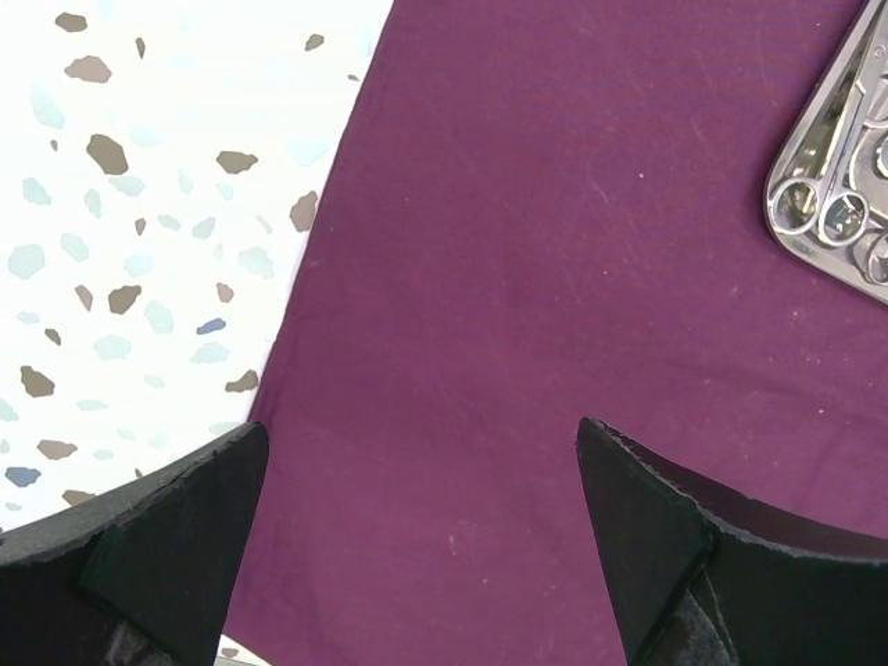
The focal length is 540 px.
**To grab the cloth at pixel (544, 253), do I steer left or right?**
Right, that's it.

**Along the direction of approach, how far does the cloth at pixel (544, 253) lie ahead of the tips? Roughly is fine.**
0.13 meters from the fingertips.

